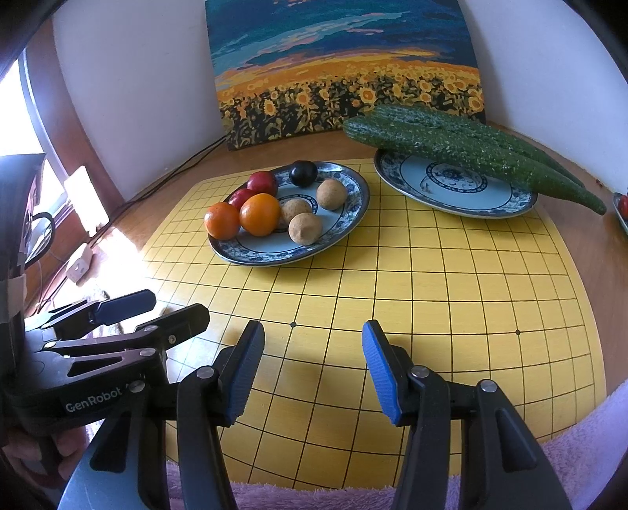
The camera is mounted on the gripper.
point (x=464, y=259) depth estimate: 146 millimeters
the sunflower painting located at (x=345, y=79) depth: 314 millimeters
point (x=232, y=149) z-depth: 412 millimeters
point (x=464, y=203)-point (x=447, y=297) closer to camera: point (x=447, y=297)
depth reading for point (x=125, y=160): 384 millimeters
